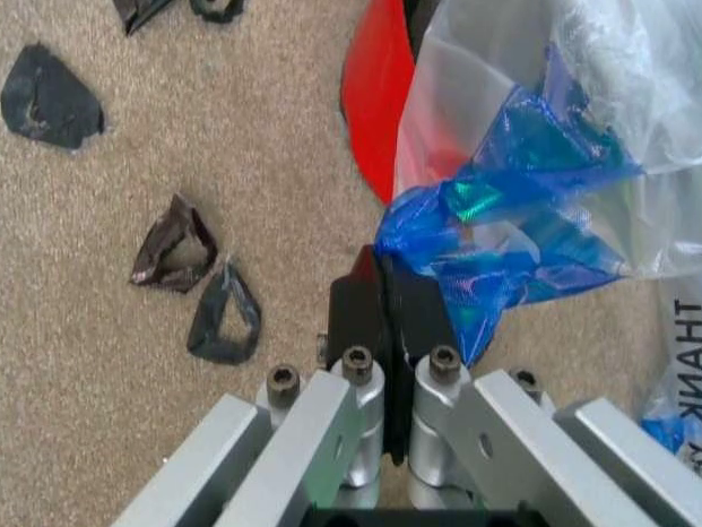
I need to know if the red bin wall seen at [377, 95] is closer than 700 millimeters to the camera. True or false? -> true
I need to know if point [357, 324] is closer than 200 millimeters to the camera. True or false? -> true
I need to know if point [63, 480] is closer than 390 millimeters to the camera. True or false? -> true
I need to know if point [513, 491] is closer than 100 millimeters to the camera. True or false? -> true
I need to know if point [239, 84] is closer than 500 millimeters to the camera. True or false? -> true
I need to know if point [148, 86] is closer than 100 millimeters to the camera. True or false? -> false
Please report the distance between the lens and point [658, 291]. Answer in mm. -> 537 millimeters or so.
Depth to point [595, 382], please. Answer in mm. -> I'd estimate 489 millimeters.
